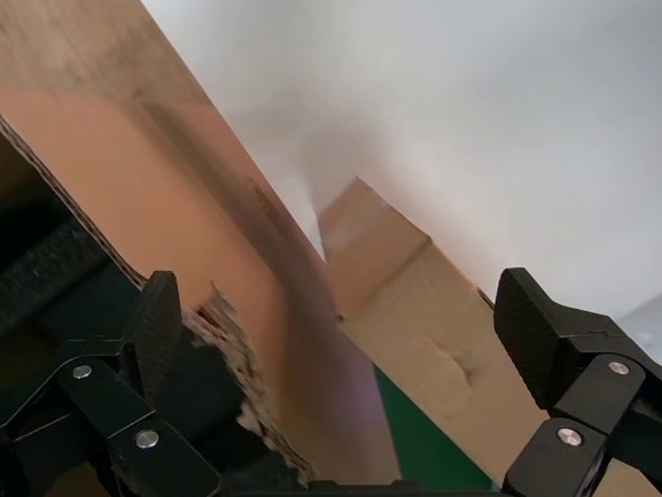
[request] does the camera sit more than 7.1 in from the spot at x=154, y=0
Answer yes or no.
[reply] Yes.
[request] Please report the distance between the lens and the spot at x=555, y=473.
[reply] Approximately 3.1 in.
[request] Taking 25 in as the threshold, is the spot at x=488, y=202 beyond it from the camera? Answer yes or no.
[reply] No.
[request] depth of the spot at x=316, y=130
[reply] Approximately 16.8 in.
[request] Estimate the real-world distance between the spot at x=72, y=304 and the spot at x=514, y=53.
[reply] Approximately 17.8 in.
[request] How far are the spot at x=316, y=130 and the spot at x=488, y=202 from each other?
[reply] Approximately 6.5 in.
